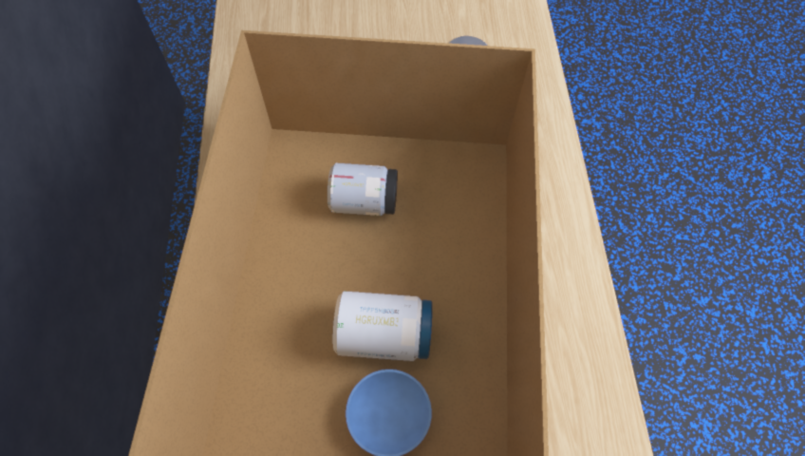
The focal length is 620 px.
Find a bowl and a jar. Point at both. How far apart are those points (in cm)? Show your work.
Bowl: at (388, 412), depth ≈ 81.8 cm
Jar: at (383, 326), depth ≈ 79.1 cm
Gap in the image plane ≈ 11.9 cm
Depth gap = 81.8 − 79.1 = 2.7 cm
Straight-line distance = √(gap in the image plane² + depth gap²) = √(11.9² + 2.7²) = 12.2 cm
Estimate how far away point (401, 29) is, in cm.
114.5
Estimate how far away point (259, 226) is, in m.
0.949
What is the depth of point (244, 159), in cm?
88.6
